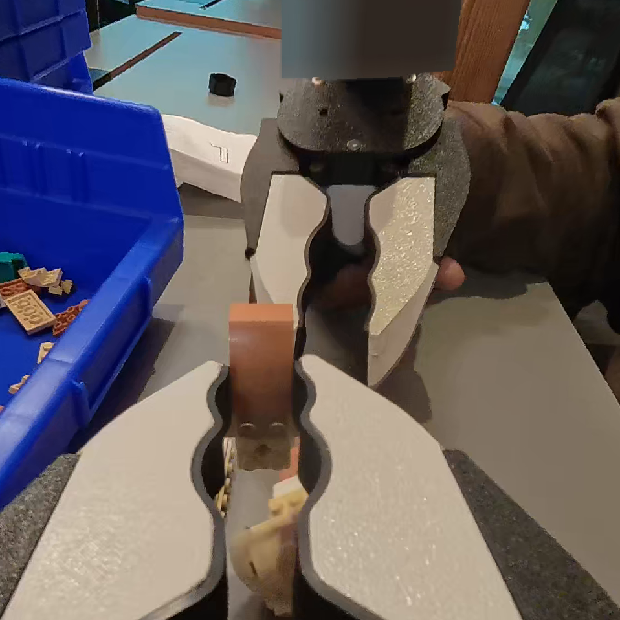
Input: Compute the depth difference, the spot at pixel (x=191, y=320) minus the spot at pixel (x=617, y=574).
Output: 0.097 metres more distance.
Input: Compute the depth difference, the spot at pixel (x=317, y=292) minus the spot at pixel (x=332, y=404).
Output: 0.190 metres more distance.
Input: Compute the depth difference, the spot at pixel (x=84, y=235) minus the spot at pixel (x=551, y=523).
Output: 0.073 metres more distance.
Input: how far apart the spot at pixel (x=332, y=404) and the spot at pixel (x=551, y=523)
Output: ~0.172 metres
